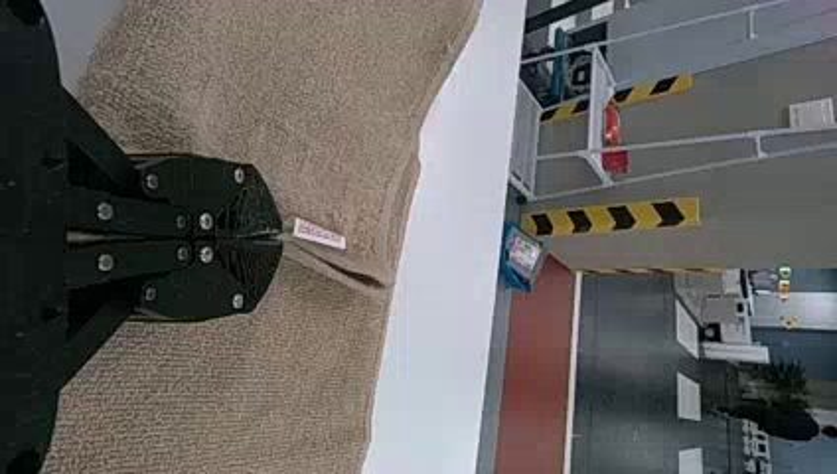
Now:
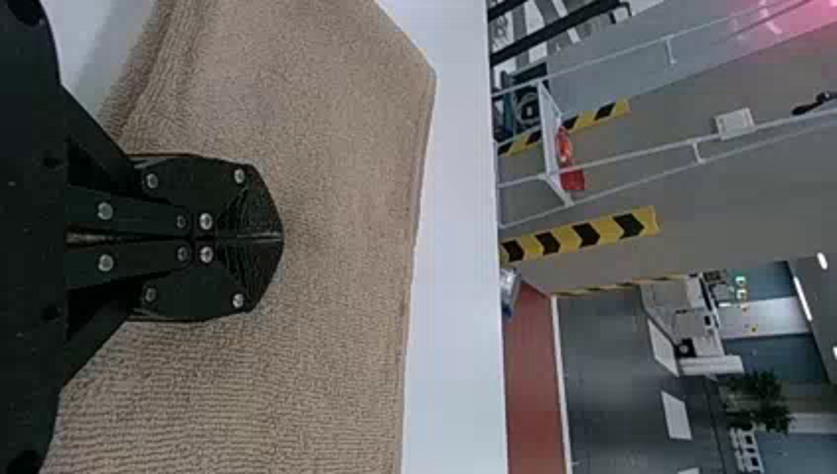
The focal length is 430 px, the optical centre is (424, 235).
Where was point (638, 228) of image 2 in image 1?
[678, 218]
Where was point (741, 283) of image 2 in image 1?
[785, 273]
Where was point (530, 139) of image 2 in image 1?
[577, 107]
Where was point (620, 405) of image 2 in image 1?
[632, 383]
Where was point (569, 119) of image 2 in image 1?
[623, 90]
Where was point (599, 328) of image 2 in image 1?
[622, 306]
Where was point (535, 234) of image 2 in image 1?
[568, 210]
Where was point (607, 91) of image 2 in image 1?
[670, 64]
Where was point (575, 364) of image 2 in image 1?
[591, 340]
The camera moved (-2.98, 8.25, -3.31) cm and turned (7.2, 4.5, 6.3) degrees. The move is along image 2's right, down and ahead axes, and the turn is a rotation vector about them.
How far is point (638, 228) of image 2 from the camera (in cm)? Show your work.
Same point in image 1: (678, 218)
Lens distortion: small
Without the rotation = (678, 218) rotated by (-7.2, -4.5, -6.3) degrees = (634, 247)
Parallax in y = 247 − 228 = 19 px
Pixels from centre = 247 − 235 = 12 px
Depth = (focal length × move down − pixels from centre × move ahead) ÷ parallax = (430 × 8.25 − 12 × (-3.31)) ÷ 19 = (3547.5 − (-39.72)) ÷ 19 = 3587.22 ÷ 19 = 188.8 cm
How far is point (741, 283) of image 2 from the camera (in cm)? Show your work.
Same point in image 1: (785, 273)
Lens distortion: small
Without the rotation = (785, 273) rotated by (-7.2, -4.5, -6.3) degrees = (740, 288)
Parallax in y = 288 − 283 = 5 px, too small to triangulate
Estimated depth ≈ 1054.0 cm
